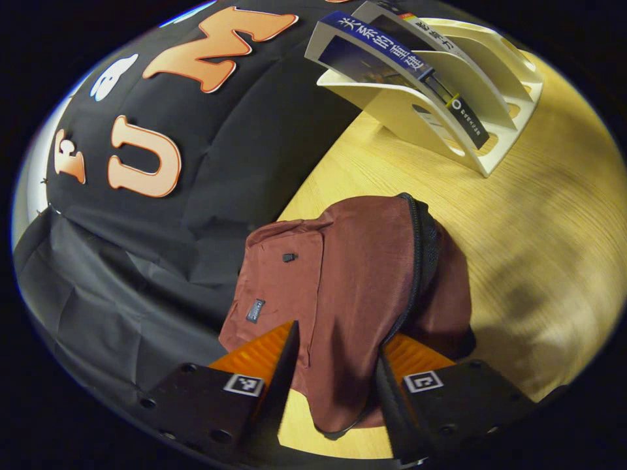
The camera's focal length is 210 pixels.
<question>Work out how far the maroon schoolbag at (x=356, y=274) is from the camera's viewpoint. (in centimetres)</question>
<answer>I'd estimate 14.9 cm.</answer>
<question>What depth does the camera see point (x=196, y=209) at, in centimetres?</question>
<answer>Somewhere near 63.3 cm.</answer>
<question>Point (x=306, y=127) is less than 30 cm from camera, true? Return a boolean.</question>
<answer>False</answer>
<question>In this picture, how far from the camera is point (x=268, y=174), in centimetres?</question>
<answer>Somewhere near 61.0 cm.</answer>
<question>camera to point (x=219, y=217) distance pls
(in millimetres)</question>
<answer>Depth: 685 mm.</answer>
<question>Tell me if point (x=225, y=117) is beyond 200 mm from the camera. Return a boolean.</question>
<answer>True</answer>
